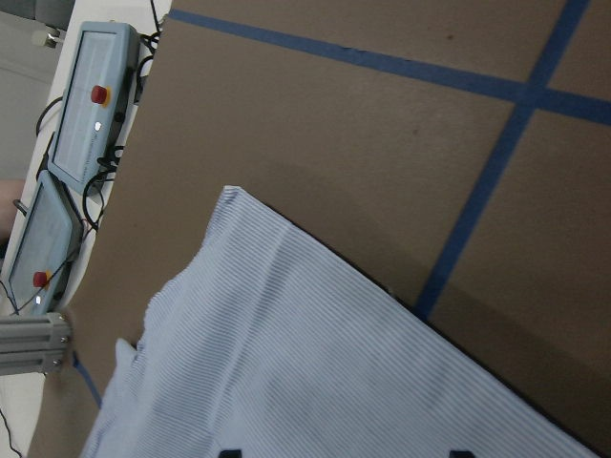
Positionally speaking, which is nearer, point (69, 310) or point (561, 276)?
point (561, 276)

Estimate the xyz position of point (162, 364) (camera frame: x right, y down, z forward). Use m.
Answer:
(-0.115, 0.109, 0.352)

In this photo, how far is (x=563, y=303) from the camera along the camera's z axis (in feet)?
0.64

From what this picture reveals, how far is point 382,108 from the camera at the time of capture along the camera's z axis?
0.892 feet

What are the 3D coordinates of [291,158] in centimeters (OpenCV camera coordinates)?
(-1.1, -5.0, 32.0)

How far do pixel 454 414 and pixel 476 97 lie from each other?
0.526ft

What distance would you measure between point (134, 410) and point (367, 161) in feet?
0.97

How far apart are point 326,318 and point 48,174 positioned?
0.82 meters

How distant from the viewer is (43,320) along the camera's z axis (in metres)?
0.51

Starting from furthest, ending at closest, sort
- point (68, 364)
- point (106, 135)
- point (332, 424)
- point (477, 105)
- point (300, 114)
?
point (106, 135) → point (68, 364) → point (300, 114) → point (332, 424) → point (477, 105)

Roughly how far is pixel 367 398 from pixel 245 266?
0.414 feet

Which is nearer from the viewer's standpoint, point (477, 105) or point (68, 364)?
point (477, 105)

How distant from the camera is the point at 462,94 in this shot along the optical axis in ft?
0.78

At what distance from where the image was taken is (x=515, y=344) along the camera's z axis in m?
0.20

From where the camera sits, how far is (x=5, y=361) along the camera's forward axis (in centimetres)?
48.6

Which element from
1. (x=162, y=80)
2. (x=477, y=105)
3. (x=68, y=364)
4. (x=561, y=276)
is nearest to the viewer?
(x=561, y=276)

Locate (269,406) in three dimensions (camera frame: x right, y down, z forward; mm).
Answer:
(-25, 123, 301)

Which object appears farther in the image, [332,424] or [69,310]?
[69,310]

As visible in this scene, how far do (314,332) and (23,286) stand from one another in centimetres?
86.0

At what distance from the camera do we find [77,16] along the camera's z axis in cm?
97.1

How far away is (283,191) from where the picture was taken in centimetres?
32.2

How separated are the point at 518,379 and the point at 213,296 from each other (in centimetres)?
20.9

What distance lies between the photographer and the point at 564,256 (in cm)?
19.6
